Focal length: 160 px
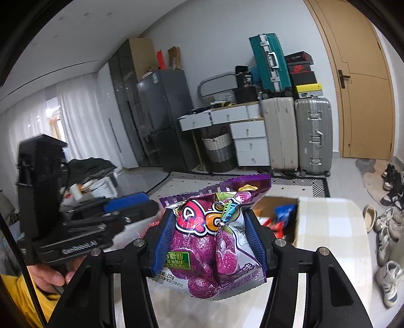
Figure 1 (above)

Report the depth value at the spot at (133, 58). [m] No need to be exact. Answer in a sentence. From the look of it, the spot at (133, 58) is 1.5 m from the camera.
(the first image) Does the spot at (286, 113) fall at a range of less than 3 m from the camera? Yep
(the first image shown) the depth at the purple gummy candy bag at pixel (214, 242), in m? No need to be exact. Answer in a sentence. The purple gummy candy bag at pixel (214, 242) lies at roughly 0.1 m from the camera.
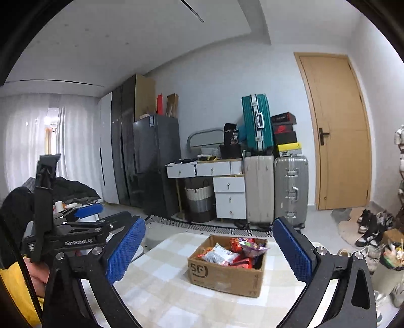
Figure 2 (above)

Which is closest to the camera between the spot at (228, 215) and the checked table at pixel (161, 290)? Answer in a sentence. Of the spot at (228, 215) and the checked table at pixel (161, 290), the lower depth value goes to the checked table at pixel (161, 290).
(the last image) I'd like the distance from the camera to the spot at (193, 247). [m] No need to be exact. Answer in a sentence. Relative to the camera, the spot at (193, 247) sits at a depth of 0.6 m.
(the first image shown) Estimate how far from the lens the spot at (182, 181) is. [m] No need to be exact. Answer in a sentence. Along the camera's viewing axis, the spot at (182, 181) is 1.9 m out.
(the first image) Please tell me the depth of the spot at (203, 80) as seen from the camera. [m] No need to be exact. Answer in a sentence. The z-distance from the camera to the spot at (203, 80) is 1.8 m.
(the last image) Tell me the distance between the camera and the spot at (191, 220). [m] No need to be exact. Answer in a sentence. The z-distance from the camera to the spot at (191, 220) is 1.8 m.
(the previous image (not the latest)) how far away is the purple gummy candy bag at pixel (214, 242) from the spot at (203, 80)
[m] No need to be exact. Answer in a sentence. The purple gummy candy bag at pixel (214, 242) lies at a distance from the spot at (203, 80) of about 2.1 m.
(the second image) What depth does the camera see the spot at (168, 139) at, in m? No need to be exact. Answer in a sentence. The distance between the lens and the spot at (168, 139) is 2.0 m.
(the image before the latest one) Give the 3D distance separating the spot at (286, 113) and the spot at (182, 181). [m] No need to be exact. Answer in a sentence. As the crow flies, the spot at (286, 113) to the spot at (182, 181) is 1.4 m.
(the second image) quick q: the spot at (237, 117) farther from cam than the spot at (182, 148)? Nope
